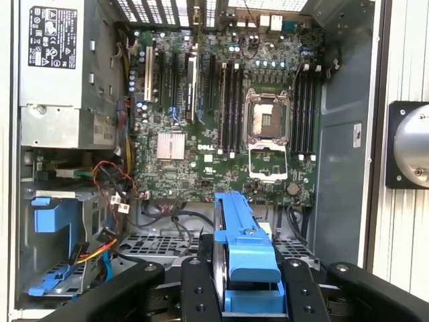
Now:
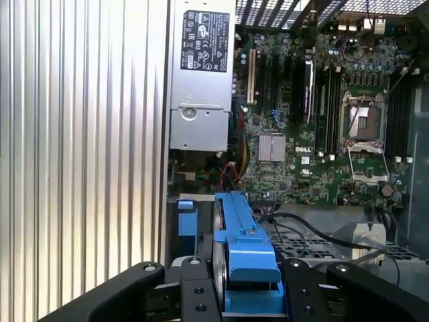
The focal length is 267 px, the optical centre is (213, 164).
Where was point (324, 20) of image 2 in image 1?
[214, 16]
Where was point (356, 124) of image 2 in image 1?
[260, 121]
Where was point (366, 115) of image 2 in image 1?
[270, 112]
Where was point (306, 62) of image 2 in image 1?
[190, 59]
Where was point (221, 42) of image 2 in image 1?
[69, 39]
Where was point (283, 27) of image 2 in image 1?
[181, 24]
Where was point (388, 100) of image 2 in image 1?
[293, 98]
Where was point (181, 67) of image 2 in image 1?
[29, 64]
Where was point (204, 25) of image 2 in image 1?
[51, 21]
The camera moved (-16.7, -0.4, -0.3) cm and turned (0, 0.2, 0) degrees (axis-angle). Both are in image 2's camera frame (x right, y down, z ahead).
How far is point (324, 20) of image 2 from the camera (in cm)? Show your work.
Match in image 1: (214, 16)
Lens distortion: small
Without the rotation = (214, 16) rotated by (0, -0.2, 0) degrees = (213, 16)
Parallax in x = 213 - 324 = -111 px
Pixels from centre = 213 - 213 = 0 px
Depth = (focal length * move right - pixels from centre * move ahead) / parallax = (267 * (-16.7) - 0 * (-0.3)) / (-111) = (-4458.9 - 0) / (-111) = -4458.9 / (-111) = 40.2 cm
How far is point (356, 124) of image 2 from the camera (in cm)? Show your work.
Match in image 1: (260, 121)
Lens distortion: small
Without the rotation = (260, 121) rotated by (0, -0.2, 0) degrees = (259, 121)
Parallax in x = 259 - 356 = -97 px
Pixels from centre = 259 - 213 = 46 px
Depth = (focal length * move right - pixels from centre * move ahead) / parallax = (267 * (-16.7) - 46 * (-0.3)) / (-97) = (-4458.9 - (-13.8)) / (-97) = -4445.1 / (-97) = 45.8 cm
